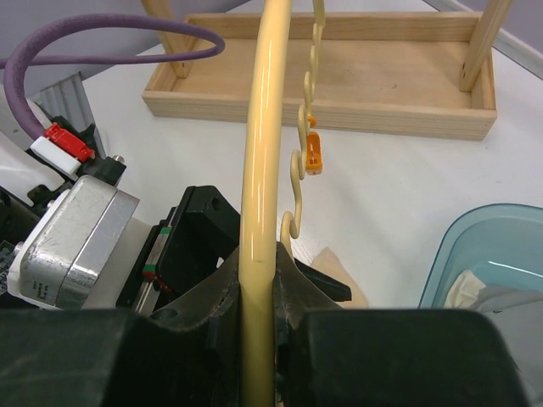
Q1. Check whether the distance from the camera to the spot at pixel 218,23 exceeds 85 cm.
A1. no

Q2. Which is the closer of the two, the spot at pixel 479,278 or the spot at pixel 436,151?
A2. spot at pixel 479,278

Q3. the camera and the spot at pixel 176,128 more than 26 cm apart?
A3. yes

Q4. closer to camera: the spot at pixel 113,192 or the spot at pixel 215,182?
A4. spot at pixel 113,192

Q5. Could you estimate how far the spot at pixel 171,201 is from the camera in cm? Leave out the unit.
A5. 53.8

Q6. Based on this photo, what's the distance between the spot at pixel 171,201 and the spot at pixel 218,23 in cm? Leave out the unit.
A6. 39.7

